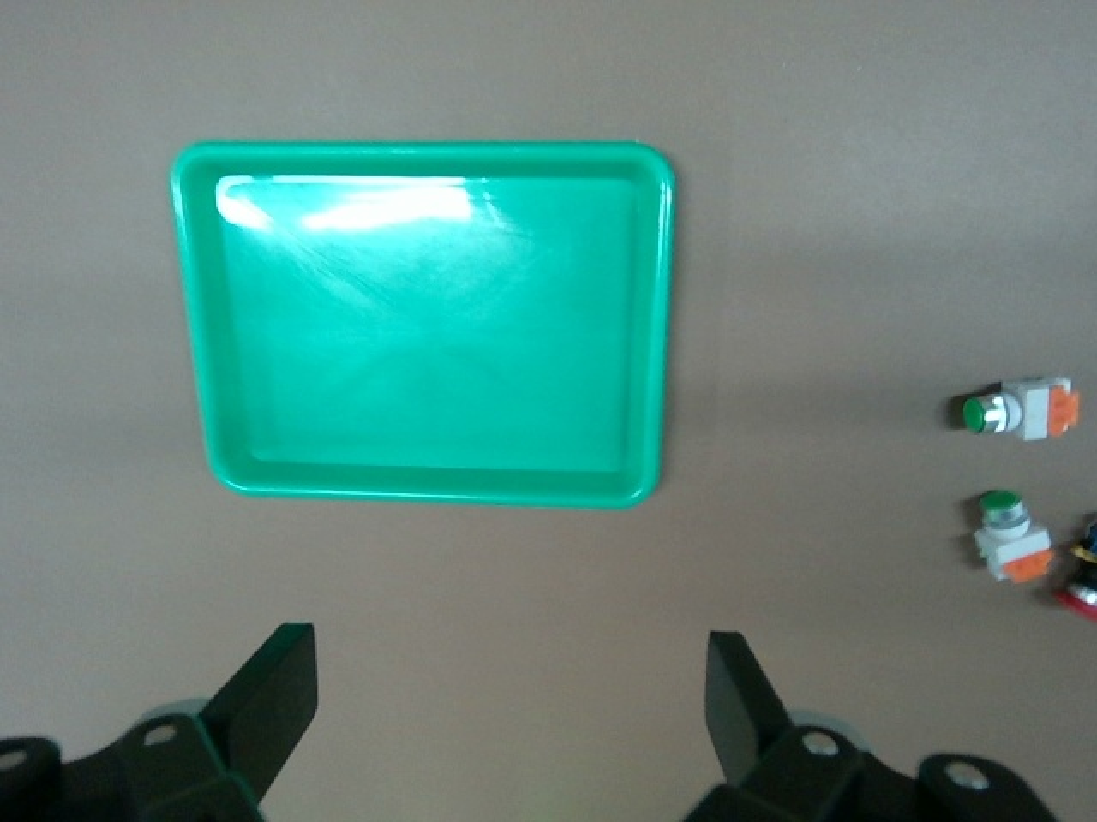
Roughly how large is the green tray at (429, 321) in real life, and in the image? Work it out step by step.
True span ≈ 33.6 cm
Opposite edges: (191, 325), (665, 325)
Apparent span = 665 - 191 = 474 px
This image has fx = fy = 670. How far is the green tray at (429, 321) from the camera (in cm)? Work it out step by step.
Distance from the camera = focal length * true span / apparent span = 670 * 33.6 / 474 = 47.5 cm
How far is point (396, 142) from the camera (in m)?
0.430
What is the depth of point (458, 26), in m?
0.430
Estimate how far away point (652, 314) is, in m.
0.449
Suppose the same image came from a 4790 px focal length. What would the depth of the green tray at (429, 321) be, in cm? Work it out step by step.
Distance from the camera = focal length * true span / apparent span = 4790 * 33.6 / 474 = 339.5 cm
